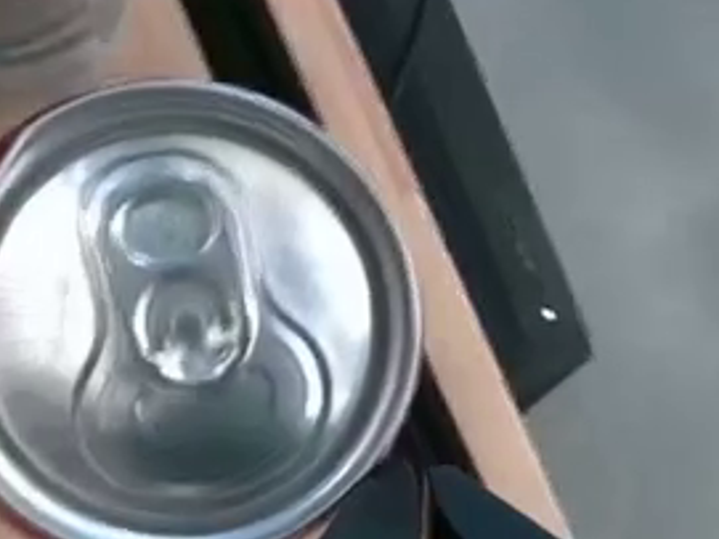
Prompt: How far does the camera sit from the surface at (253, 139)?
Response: Measured from the camera, the surface at (253, 139) is 14.7 centimetres away.

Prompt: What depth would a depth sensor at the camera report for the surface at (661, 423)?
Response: Judging by eye, the surface at (661, 423) is 118.4 centimetres from the camera.

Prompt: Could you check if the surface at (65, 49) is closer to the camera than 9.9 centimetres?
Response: no

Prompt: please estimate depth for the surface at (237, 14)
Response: The camera's distance to the surface at (237, 14) comes out to 25.3 centimetres.

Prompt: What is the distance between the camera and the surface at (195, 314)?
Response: The estimated depth of the surface at (195, 314) from the camera is 14.1 centimetres.

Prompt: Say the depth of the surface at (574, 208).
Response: Seen from the camera, the surface at (574, 208) lies at a depth of 119.1 centimetres.

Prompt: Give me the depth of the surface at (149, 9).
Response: From the viewpoint of this photo, the surface at (149, 9) is 22.6 centimetres away.

